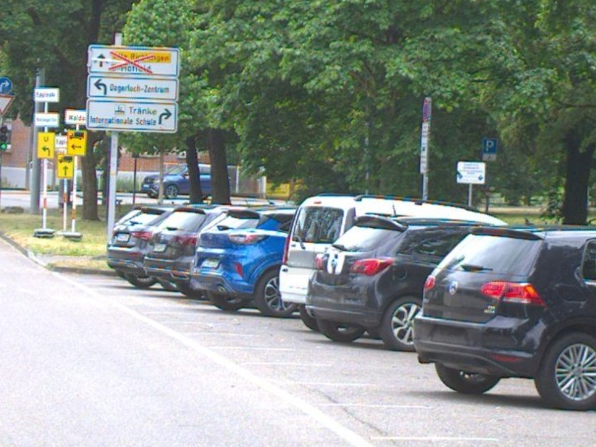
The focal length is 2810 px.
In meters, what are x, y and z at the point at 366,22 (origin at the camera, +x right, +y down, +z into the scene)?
(1.24, -3.64, 51.34)

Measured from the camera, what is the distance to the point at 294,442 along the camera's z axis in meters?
18.1

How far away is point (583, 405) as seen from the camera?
22.0 m

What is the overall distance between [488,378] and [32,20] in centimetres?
5595

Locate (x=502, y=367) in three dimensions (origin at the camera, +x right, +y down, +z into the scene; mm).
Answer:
(1600, 1129, 22114)

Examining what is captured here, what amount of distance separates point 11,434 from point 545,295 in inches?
204

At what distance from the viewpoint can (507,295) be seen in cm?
2213

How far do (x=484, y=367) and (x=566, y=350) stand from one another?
775 millimetres

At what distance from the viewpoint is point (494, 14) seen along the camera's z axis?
167ft

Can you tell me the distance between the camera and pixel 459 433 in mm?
19095

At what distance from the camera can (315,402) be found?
21454 millimetres

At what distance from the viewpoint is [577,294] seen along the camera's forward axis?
870 inches

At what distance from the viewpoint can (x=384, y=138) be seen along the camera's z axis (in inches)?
2017

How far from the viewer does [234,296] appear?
128 ft

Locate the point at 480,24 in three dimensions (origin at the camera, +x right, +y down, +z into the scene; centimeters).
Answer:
(332, -360, 5120)
